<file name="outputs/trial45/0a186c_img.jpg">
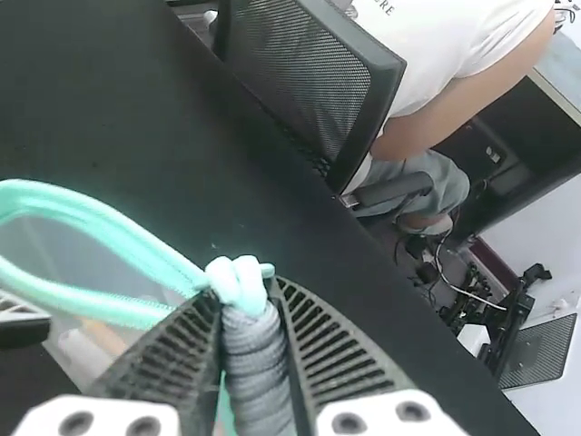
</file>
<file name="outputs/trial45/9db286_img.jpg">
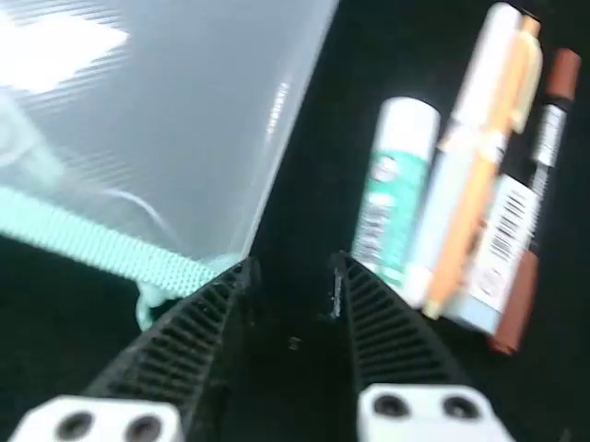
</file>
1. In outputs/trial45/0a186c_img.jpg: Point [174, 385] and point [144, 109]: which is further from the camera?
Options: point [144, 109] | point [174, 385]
point [144, 109]
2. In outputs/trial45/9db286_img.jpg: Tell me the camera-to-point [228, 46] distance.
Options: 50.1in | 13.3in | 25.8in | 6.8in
6.8in
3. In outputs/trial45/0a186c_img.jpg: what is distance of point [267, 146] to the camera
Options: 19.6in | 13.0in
19.6in
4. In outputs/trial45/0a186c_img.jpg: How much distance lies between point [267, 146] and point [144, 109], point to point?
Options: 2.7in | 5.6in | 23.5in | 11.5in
5.6in
